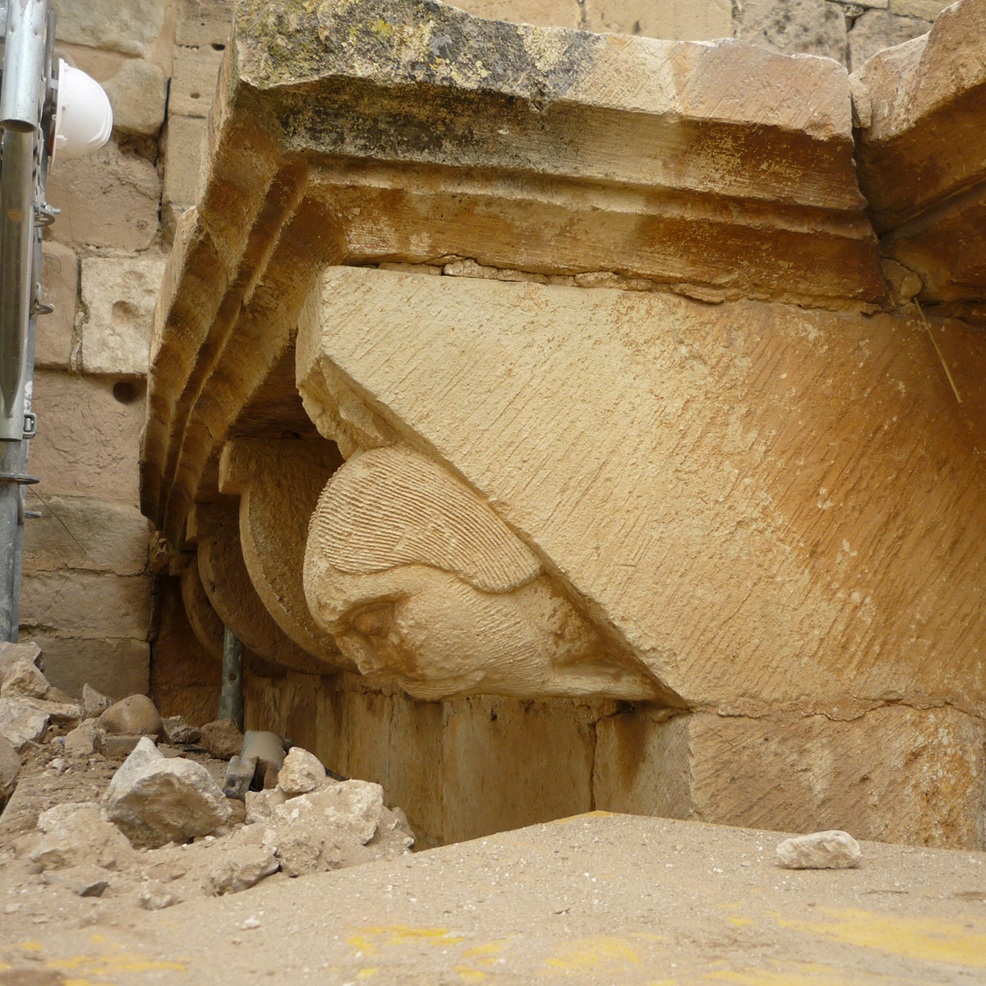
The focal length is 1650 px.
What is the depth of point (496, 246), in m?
2.12
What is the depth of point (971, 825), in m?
2.14
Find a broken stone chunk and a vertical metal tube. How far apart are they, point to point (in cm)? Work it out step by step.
Broken stone chunk: at (163, 799), depth ≈ 200.9 cm
Vertical metal tube: at (232, 679), depth ≈ 356.4 cm
Difference in the image plane ≈ 16.6 cm
Depth difference = 356.4 - 200.9 = 155.5 cm
Total distance = √(difference in the image plane² + depth difference²) = √(16.6² + 155.5²) = 156.4 cm
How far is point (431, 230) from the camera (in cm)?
210.0
